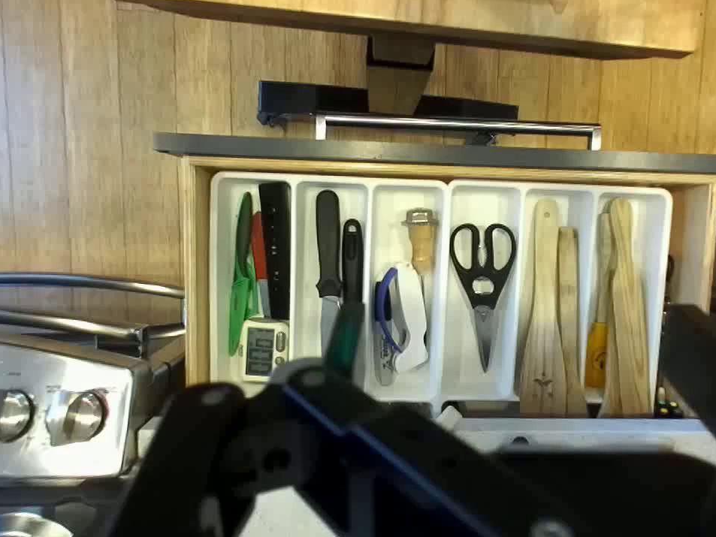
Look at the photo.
Input: Quick check: how far is the surface at (85, 23) from the surface at (177, 478)? Give it in metres. Roughly is fine. Just the number.
Output: 1.7
Input: State how much farther from the camera the surface at (85, 23) is than the surface at (168, 369). Give it in metres. Roughly is fine. Just the number.
Output: 0.8
Input: Could you check if the surface at (634, 129) is closer to the camera than 1 m? (Y/N)
Output: N
Input: Give the depth of the surface at (396, 331) relative to the camera. Give it in metres. Roughly is fine. Just the number.
Output: 0.7
